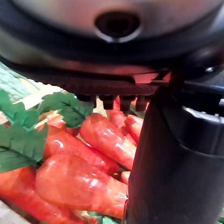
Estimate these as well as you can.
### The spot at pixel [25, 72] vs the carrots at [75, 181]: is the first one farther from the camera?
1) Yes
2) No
2)

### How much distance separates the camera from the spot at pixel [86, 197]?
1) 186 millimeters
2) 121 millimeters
2)

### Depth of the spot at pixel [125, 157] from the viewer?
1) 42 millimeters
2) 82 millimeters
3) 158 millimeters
3)

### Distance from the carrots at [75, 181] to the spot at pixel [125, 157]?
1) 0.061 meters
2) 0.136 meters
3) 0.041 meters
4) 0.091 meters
1)

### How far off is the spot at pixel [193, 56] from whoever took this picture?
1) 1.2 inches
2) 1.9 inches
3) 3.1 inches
2)

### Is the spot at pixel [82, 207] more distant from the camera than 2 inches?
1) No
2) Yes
2)

